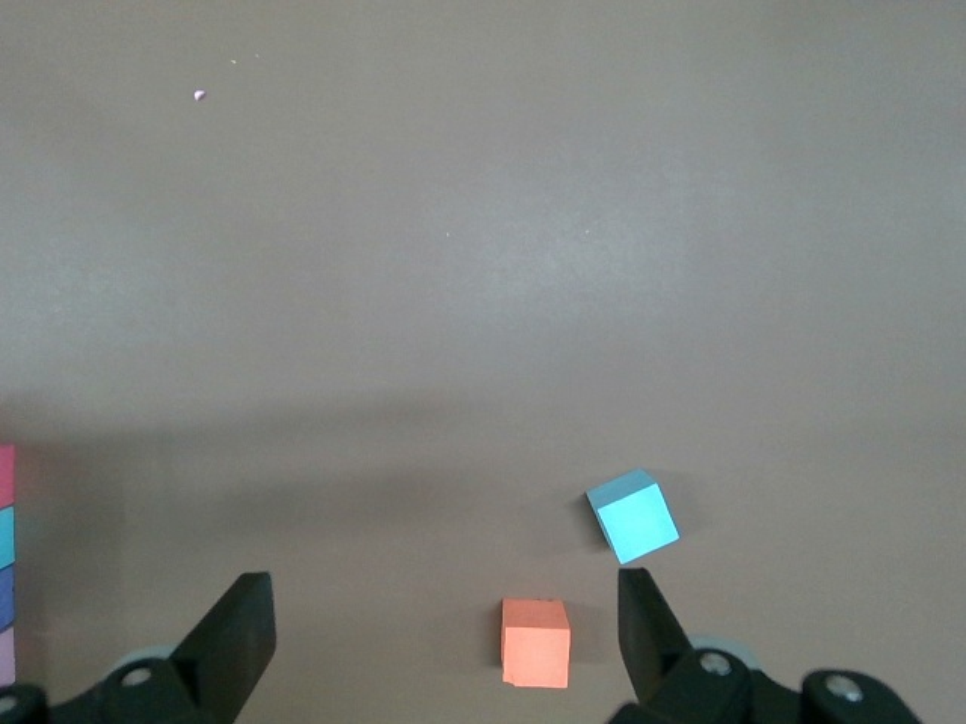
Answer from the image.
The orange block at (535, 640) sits 55.4 centimetres from the camera.
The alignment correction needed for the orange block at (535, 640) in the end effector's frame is 6.0 centimetres right and 24.7 centimetres down.
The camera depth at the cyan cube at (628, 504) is 54.2 centimetres.
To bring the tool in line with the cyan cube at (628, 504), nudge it right.
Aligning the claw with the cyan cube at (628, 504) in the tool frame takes 14.6 centimetres right and 11.4 centimetres down.
